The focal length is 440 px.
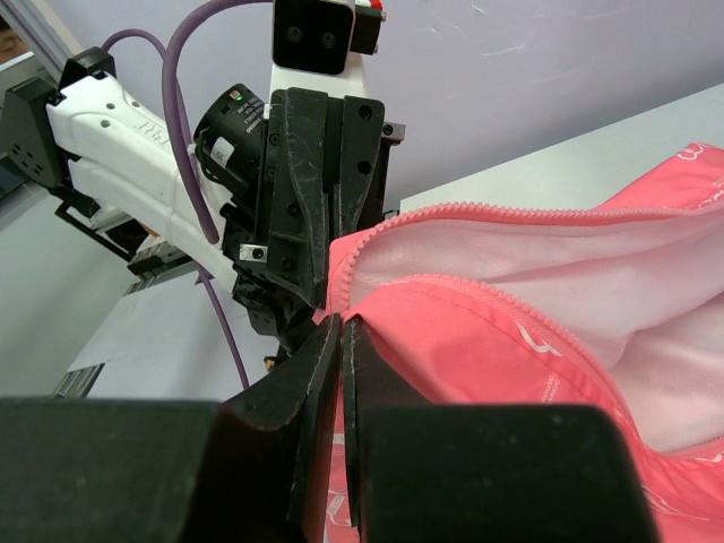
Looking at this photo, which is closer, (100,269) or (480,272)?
(480,272)

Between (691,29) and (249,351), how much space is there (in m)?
0.717

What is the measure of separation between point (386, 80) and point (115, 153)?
40.1cm

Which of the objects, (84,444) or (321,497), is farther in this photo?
(321,497)

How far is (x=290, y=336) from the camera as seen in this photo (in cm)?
47.3

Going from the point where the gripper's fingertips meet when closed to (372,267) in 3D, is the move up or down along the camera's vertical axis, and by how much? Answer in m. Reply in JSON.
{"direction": "up", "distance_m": 0.021}

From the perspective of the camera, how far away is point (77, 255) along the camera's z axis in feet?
8.075

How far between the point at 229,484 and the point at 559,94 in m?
0.723

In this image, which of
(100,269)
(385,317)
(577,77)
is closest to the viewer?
(385,317)

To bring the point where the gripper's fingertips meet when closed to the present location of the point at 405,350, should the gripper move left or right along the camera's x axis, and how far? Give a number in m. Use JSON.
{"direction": "right", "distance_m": 0.020}

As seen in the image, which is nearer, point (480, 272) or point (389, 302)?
point (389, 302)

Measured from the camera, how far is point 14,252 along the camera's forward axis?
2.202 meters

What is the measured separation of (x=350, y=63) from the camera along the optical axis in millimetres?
253

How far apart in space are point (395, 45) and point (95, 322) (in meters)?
2.420

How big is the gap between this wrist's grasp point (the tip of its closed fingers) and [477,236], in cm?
7.6

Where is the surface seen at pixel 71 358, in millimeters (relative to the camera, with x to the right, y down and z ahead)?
(-1488, 409, 2245)

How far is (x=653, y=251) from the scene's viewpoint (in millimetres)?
227

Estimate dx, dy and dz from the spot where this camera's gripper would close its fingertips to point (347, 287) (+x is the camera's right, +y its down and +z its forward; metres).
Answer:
(0.001, -0.013, 0.017)

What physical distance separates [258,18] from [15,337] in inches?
86.77

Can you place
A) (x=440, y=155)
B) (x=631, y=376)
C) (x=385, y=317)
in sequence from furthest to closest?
(x=440, y=155)
(x=631, y=376)
(x=385, y=317)

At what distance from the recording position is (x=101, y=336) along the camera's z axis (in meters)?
0.860

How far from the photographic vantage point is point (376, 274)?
174 mm

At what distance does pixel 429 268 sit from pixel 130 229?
1459 mm

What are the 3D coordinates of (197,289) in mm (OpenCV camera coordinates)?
(-307, 20, 824)

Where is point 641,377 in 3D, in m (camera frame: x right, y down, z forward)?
(0.193, 0.068, 0.303)

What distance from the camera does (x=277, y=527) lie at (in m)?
0.052

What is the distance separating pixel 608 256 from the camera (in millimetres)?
217
